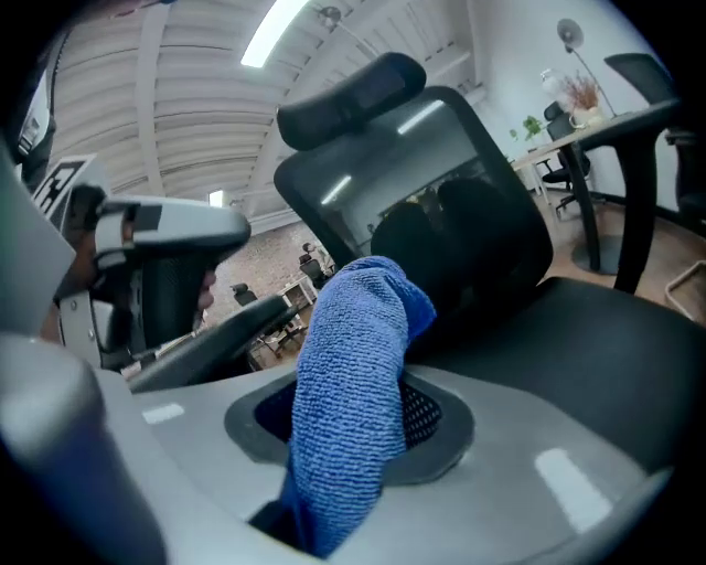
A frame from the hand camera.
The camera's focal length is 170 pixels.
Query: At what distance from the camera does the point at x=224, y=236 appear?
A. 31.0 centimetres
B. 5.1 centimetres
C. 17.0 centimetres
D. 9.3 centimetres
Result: D
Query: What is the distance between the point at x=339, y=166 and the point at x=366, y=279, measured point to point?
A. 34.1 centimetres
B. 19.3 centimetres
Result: A
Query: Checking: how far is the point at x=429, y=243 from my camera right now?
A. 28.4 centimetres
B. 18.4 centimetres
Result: A
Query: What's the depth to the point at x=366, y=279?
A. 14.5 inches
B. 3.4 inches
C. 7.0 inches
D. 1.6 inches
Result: B
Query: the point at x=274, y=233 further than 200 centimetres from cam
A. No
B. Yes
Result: B
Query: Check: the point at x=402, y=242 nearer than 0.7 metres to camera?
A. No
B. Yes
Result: B
